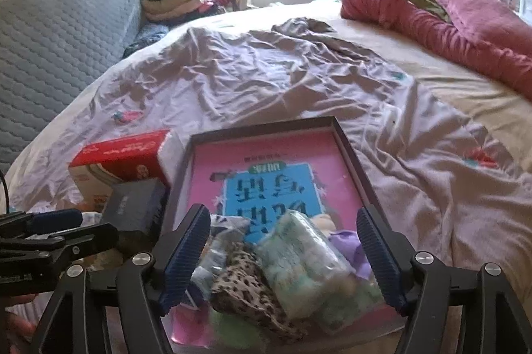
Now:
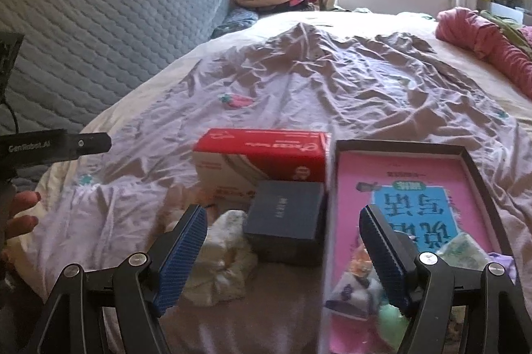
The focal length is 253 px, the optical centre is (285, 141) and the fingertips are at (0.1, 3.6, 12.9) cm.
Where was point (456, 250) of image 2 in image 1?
[281, 231]
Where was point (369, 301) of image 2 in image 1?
[198, 289]
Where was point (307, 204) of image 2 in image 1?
[142, 199]
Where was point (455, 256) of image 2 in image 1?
[280, 238]
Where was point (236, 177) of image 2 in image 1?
[101, 185]
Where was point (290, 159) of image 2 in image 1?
[132, 160]
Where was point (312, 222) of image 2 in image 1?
[142, 215]
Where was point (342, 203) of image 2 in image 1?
[194, 195]
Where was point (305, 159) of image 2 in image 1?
[143, 158]
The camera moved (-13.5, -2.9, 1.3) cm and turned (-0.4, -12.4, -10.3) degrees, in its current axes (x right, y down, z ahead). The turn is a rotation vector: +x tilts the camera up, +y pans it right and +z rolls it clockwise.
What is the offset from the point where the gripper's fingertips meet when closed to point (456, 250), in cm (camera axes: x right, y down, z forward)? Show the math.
Match in image 1: (281, 231)
Lens distortion: too large to triangulate
Depth ≈ 18.3 cm
Right of the camera ≈ 16.2 cm
Down from the camera ≈ 10.3 cm
Offset = (right, down, depth) - fingertips = (16.2, 10.3, 18.3) - (0.1, 3.6, 12.9) = (16.1, 6.7, 5.4) cm
Would the fingertips close on that exact spot? no
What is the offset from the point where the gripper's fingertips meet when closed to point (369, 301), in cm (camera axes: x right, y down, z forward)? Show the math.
Match in image 1: (198, 289)
Lens distortion: too large to triangulate
Depth ≈ 19.1 cm
Right of the camera ≈ 7.8 cm
Down from the camera ≈ 14.8 cm
Offset = (right, down, depth) - fingertips = (7.8, 14.8, 19.1) - (0.1, 3.6, 12.9) = (7.7, 11.2, 6.2) cm
Would the fingertips close on that exact spot? no
